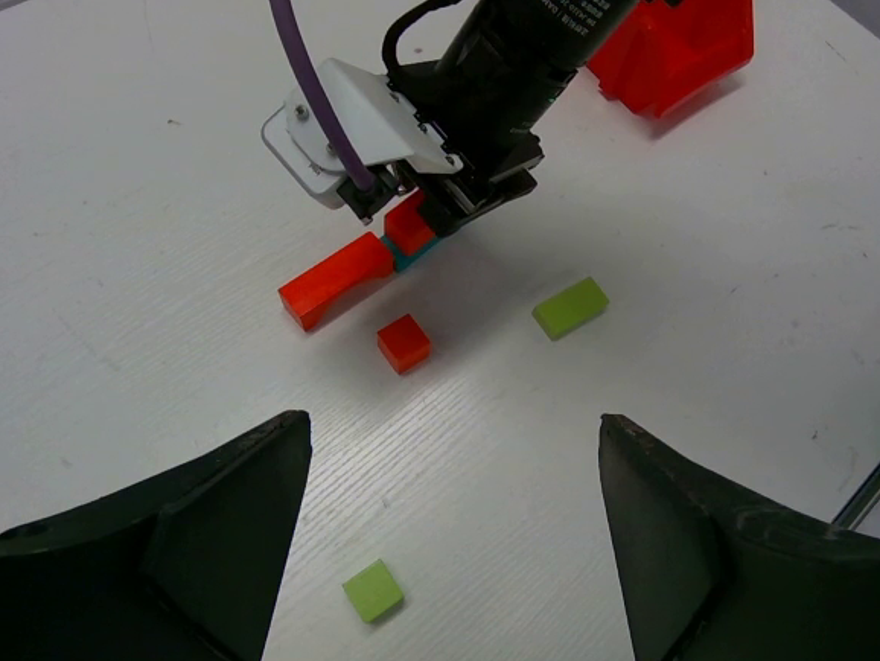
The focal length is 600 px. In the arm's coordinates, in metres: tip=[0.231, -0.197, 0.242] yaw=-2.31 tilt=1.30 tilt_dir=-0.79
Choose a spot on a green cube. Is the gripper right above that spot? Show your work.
Green cube: at (580, 300)
Spot straight below the gripper: (408, 539)
Offset right in the image ≈ 0.114 m
Offset up in the image ≈ 0.165 m
Image right, in the arm's axes = (cos(yaw), sin(yaw)) = (cos(-2.31), sin(-2.31)) = (-0.674, -0.739)
Image up, in the arm's axes = (-sin(yaw), cos(yaw)) = (0.739, -0.674)
Move = offset right × image right + offset up × image up = 0.114 × (-0.674, -0.739) + 0.165 × (0.739, -0.674) = (0.045, -0.195) m
New position = tip + move = (0.231, -0.197) + (0.045, -0.195) = (0.276, -0.392) m
Length of the move = √(0.045² + (-0.195)²) = 0.200 m
Lined up (within 0.02 m)? 0.200 ≥ 0.02, so no
